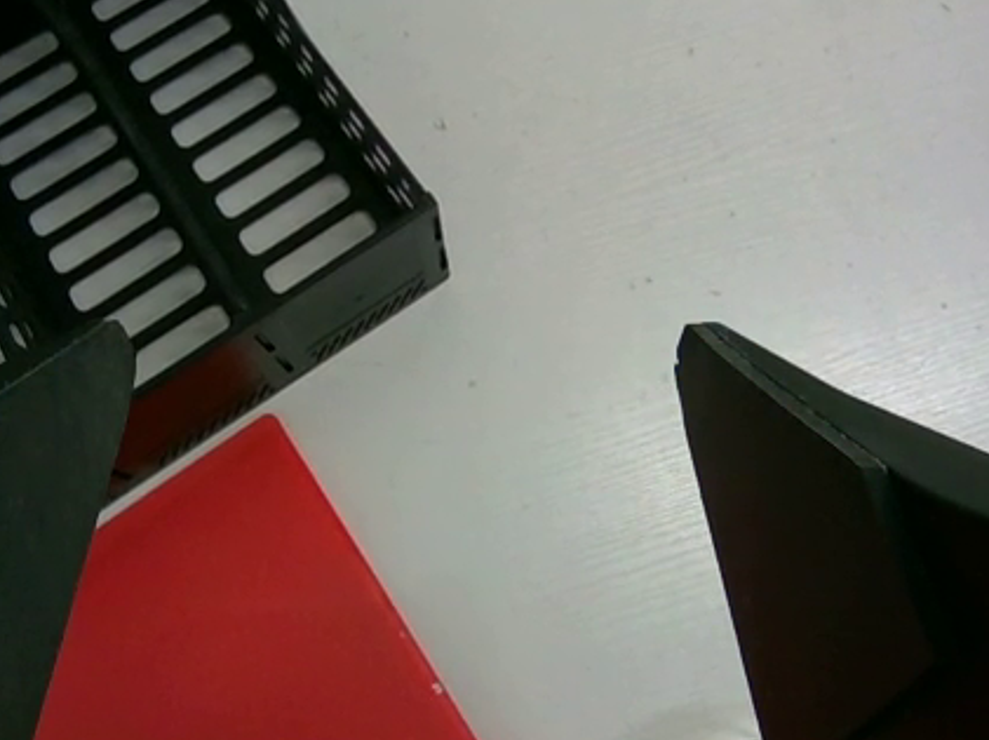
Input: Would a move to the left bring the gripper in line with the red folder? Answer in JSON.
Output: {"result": true}
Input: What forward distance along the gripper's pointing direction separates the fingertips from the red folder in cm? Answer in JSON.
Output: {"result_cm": 2}
